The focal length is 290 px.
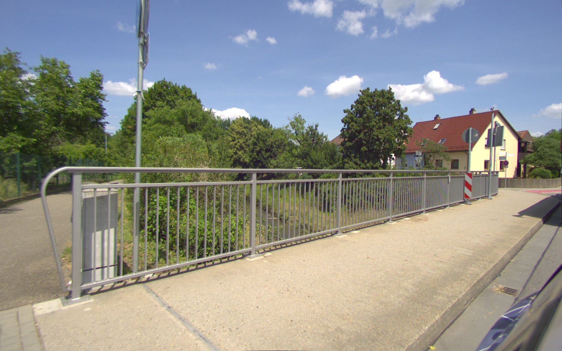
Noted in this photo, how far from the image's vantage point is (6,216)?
8170mm

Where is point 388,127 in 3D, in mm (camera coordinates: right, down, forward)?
(12602, -4885, 32930)

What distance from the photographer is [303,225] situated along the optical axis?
29685 mm

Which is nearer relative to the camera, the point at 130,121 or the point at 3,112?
the point at 3,112

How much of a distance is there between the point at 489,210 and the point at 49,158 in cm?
2306

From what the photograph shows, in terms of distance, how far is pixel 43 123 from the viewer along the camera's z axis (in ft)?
45.4

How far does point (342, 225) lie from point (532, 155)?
94.0 ft

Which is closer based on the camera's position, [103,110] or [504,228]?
[504,228]

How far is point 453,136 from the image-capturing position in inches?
1531

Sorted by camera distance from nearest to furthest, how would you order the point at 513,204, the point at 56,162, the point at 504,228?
1. the point at 504,228
2. the point at 513,204
3. the point at 56,162

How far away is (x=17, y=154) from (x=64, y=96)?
3.92m

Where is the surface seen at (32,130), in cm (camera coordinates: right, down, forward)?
(-1204, -198, 1432)

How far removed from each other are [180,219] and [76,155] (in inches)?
1142

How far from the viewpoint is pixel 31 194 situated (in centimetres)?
1285

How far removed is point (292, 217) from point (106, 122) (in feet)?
72.9

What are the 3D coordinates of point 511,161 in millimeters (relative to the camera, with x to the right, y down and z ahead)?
(25006, -1149, 30964)

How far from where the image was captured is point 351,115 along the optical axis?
1374 inches

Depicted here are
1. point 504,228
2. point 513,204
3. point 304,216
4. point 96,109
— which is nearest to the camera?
point 504,228

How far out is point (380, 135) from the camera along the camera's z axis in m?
31.6

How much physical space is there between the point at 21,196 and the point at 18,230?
7181mm

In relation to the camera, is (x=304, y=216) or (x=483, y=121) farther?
(x=483, y=121)

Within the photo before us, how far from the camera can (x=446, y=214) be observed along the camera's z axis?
866 centimetres

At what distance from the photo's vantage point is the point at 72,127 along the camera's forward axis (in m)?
18.5
